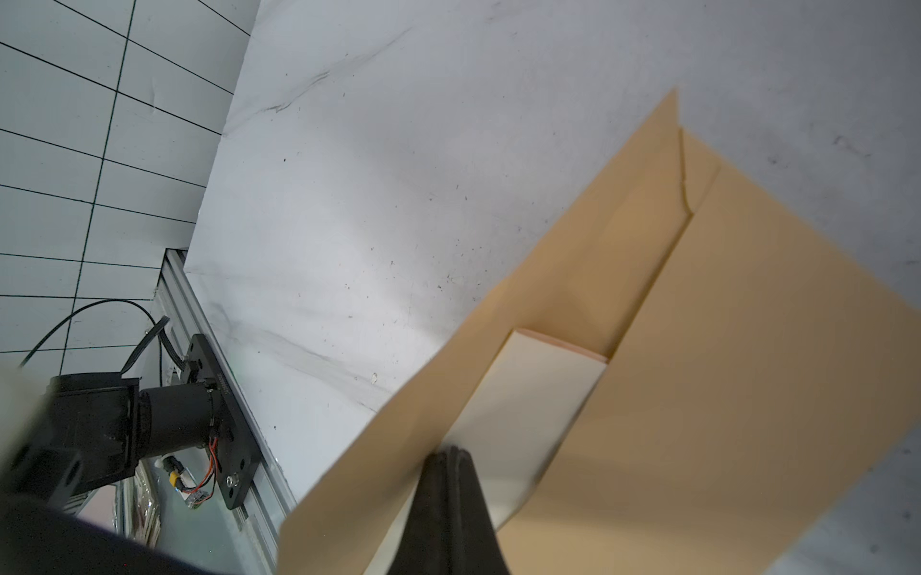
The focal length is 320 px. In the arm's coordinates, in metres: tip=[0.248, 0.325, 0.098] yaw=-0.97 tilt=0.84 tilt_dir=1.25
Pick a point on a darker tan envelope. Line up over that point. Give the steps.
Darker tan envelope: at (756, 392)
Going straight down, the gripper lands at: (544, 420)
Offset right in the image ≈ 0.080 m
Offset up in the image ≈ 0.019 m
Image right, in the arm's axes = (cos(yaw), sin(yaw)) = (cos(-0.97), sin(-0.97)) = (0.565, -0.825)
Image up, in the arm's axes = (-sin(yaw), cos(yaw)) = (0.825, 0.565)
Move = offset right · image right + offset up · image up = 0.080 · (0.565, -0.825) + 0.019 · (0.825, 0.565) = (0.061, -0.055) m
New position = tip + move = (0.248, 0.325) + (0.061, -0.055) = (0.309, 0.270) m
Distance to move = √(0.061² + (-0.055)²) = 0.082 m
Lined up before moving (within 0.02 m)? 0.082 ≥ 0.02, so no
